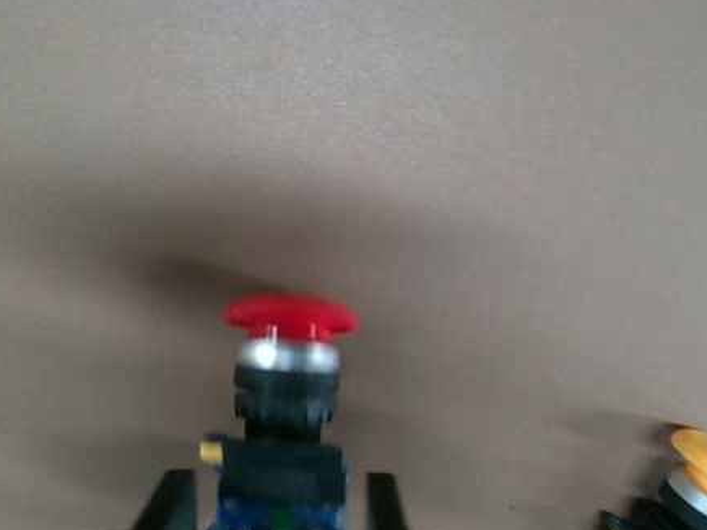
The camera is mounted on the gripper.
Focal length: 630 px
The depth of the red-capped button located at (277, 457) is 15.7 cm.
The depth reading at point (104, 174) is 18.1 cm.
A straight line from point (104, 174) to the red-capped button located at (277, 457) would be 9.5 cm long.
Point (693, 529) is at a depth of 20.2 cm.
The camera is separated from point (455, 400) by 20.7 cm.
